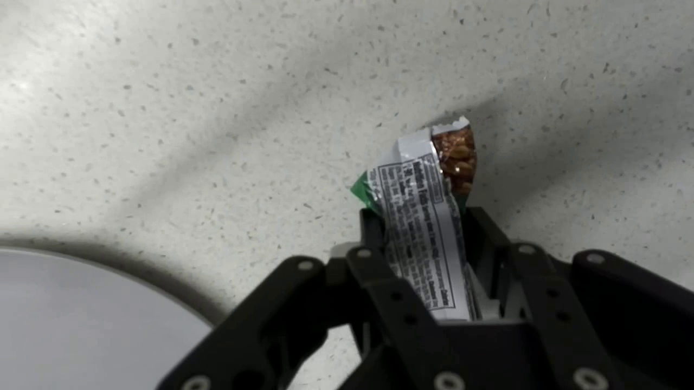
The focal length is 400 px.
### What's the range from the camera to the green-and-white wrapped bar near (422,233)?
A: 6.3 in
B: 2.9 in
A: 6.3 in

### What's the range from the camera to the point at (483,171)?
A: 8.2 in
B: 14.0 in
A: 8.2 in

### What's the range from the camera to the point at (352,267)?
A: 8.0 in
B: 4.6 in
B: 4.6 in

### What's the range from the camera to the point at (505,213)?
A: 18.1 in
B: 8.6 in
B: 8.6 in

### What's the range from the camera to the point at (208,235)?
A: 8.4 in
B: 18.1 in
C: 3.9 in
A: 8.4 in

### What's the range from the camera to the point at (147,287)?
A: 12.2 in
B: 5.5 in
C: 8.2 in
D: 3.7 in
C: 8.2 in

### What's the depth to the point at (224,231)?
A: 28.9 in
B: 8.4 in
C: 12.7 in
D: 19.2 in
B: 8.4 in

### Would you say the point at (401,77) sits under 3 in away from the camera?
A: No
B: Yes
A: No

